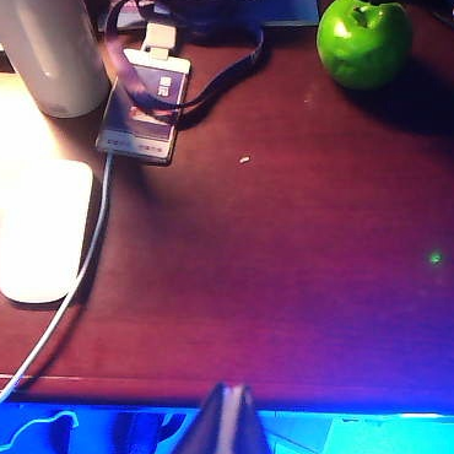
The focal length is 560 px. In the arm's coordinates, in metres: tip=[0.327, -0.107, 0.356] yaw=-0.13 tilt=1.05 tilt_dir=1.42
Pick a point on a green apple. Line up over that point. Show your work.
Green apple: at (363, 39)
Where the gripper would land: below the picture
Error right in the picture ≈ 0.076 m
Error up in the picture ≈ 0.311 m
Picture right, in the arm's axes = (cos(yaw), sin(yaw)) = (cos(-0.13), sin(-0.13)) = (0.992, -0.130)
Picture up, in the arm's axes = (-sin(yaw), cos(yaw)) = (0.130, 0.992)
Move = error right * picture right + error up * picture up = 0.076 * (0.992, -0.130) + 0.311 * (0.130, 0.992) = (0.116, 0.299) m
Target = tip + move = (0.327, -0.107) + (0.116, 0.299) = (0.443, 0.192) m
Length of the move = sqrt(0.116^2 + 0.299^2) = 0.321 m
Already lined up (within 0.02 m)? 0.321 >= 0.02, so no
